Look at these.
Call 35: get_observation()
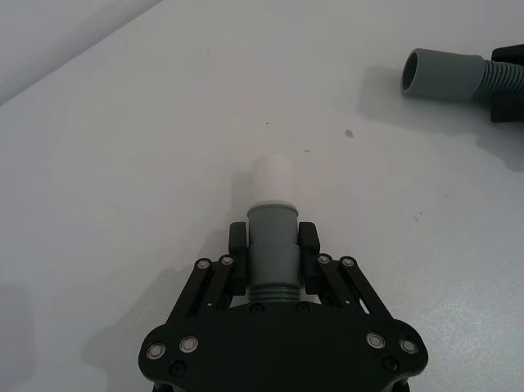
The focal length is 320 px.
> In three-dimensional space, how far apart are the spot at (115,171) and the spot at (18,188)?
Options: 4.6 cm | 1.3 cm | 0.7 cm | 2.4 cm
4.6 cm
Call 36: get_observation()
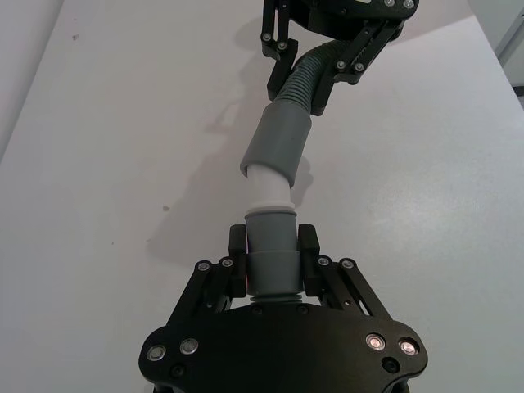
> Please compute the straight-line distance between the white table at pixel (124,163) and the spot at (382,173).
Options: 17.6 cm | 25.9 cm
25.9 cm
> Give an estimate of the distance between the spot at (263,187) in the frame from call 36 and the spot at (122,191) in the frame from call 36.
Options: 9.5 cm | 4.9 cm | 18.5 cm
18.5 cm
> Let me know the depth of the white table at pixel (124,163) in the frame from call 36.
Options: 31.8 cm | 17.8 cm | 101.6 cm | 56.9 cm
31.8 cm
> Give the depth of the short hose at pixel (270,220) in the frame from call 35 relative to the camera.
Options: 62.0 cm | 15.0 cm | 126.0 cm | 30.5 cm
15.0 cm
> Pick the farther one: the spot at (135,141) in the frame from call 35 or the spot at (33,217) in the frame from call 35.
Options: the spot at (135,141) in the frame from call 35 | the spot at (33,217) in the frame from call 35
the spot at (135,141) in the frame from call 35
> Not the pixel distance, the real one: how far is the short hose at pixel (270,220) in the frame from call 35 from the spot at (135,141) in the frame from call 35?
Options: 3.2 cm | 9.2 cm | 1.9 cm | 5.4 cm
9.2 cm
